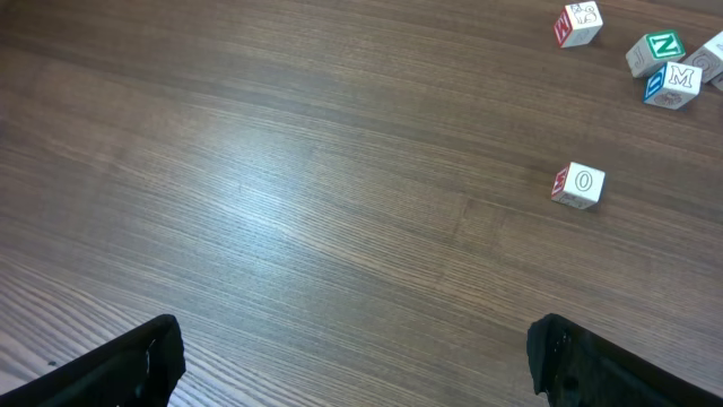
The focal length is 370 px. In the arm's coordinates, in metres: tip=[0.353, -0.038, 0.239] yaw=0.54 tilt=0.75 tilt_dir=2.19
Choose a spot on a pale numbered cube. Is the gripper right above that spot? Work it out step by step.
Pale numbered cube: at (673, 83)
Where the gripper would land: (381, 321)
Offset right in the image: about 0.286 m
Offset up in the image: about 0.223 m
Image right, in the arm's axes = (cos(yaw), sin(yaw)) = (cos(0.54), sin(0.54)) = (0.858, 0.514)
Image up, in the arm's axes = (-sin(yaw), cos(yaw)) = (-0.514, 0.858)
Move = offset right * image right + offset up * image up = 0.286 * (0.858, 0.514) + 0.223 * (-0.514, 0.858) = (0.131, 0.338) m
Goal = tip + move = (0.353, -0.038) + (0.131, 0.338) = (0.484, 0.300) m
Distance to move = sqrt(0.131^2 + 0.338^2) = 0.362 m
Lined up (within 0.02 m)? 0.362 >= 0.02, so no
